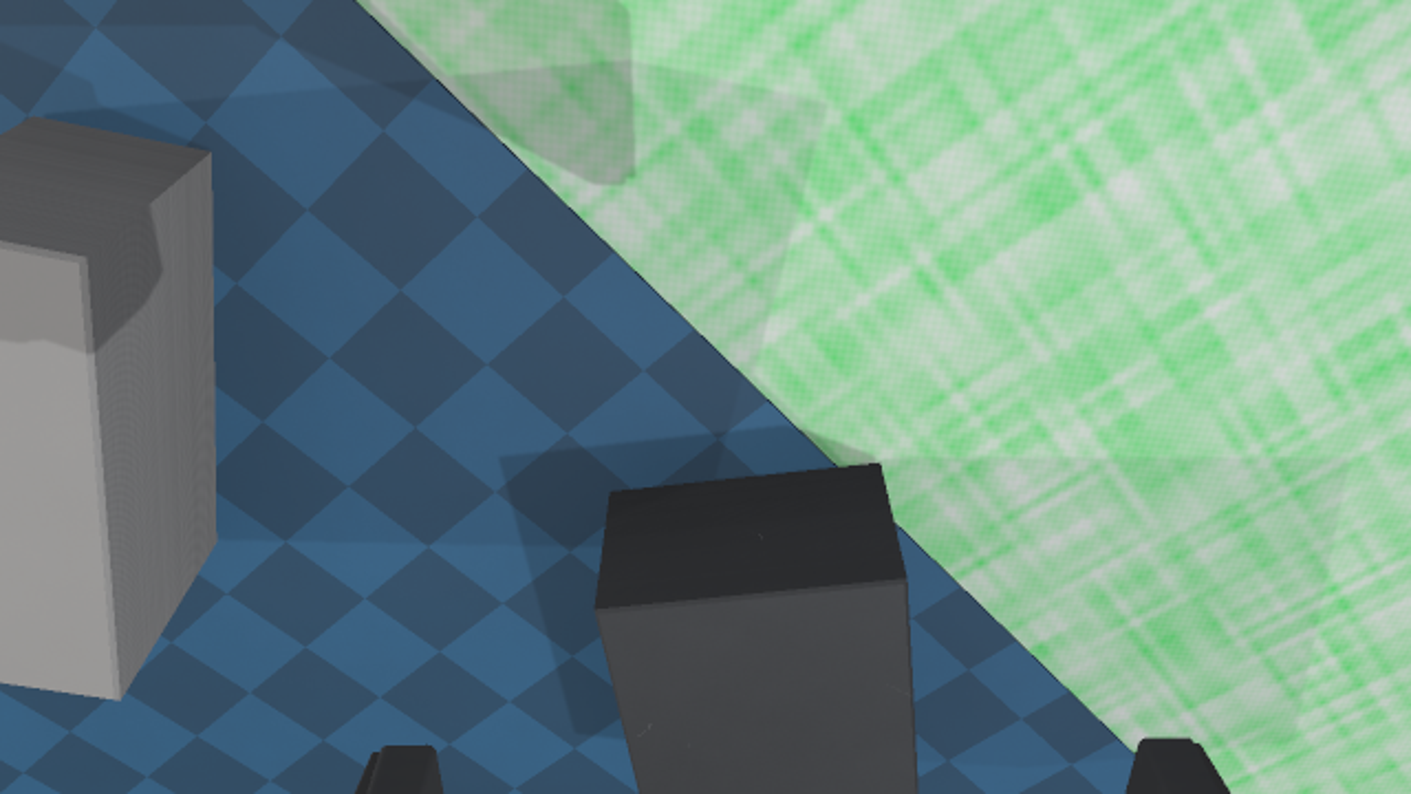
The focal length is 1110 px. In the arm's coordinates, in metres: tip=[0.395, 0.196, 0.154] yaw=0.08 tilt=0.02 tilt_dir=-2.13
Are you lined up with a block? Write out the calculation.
Block: pixel (102, 400)
Spot straight below the gripper: (751, 313)
Gap right in the image ≈ -0.118 m
Gap up in the image ≈ 0.009 m (as if seen from straight overhead; perspective puts the point's pixel below the landing spot)
Image right, in the arm's axes = (cos(yaw), sin(yaw)) = (cos(0.08), sin(0.08)) = (0.997, 0.080)
Image up, in the arm's axes = (-sin(yaw), cos(yaw)) = (-0.080, 0.997)
Move = gap right × image right + gap up × image up = -0.118 × (0.997, 0.080) + 0.009 × (-0.080, 0.997) = (-0.118, 0.000) m
Target = tip + move = (0.395, 0.196) + (-0.118, 0.000) = (0.277, 0.196) m
Distance to move = √((-0.118)² + 0.000²) = 0.118 m
Lined up (within 0.02 m)? 0.118 ≥ 0.02, so no
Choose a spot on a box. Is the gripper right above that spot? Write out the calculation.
Box: pixel (761, 634)
Spot straight below the gripper: (751, 313)
Gap right in the image ≈ 0.002 m
Gap up in the image ≈ -0.054 m
Image right, in the arm's axes = (cos(yaw), sin(yaw)) = (cos(0.08), sin(0.08)) = (0.997, 0.080)
Image up, in the arm's axes = (-sin(yaw), cos(yaw)) = (-0.080, 0.997)
Move = gap right × image right + gap up × image up = 0.002 × (0.997, 0.080) + (-0.054) × (-0.080, 0.997) = (0.006, -0.054) m
Target = tip + move = (0.395, 0.196) + (0.006, -0.054) = (0.401, 0.142) m
Distance to move = √(0.006² + (-0.054)²) = 0.054 m
Lined up (within 0.02 m)? 0.054 ≥ 0.02, so no
